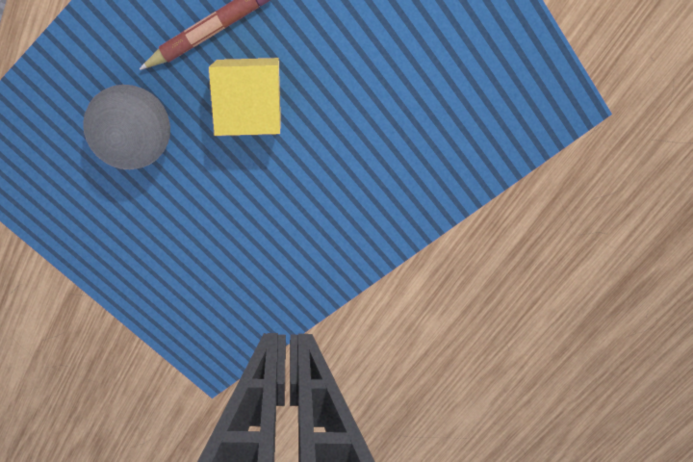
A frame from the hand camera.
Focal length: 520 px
Q1. Describe the move, relative to the hand, that would put the fingertips at the cube. Report lengths in meters.
A1. Left by 0.03 metres, up by 0.01 metres, forward by 0.23 metres

Q2. Describe the move, relative to the hand, that would put the fingertips at the marker. Report lengths in meters.
A2. Left by 0.06 metres, up by 0.05 metres, forward by 0.26 metres

Q3. Are my fingertips within 0.1 metres of the ball?
A3. No

Q4. Give the along-axis distance from the fingertip plane to the surface at (342, 263). Report lengths in meters.
A4. 0.27 metres

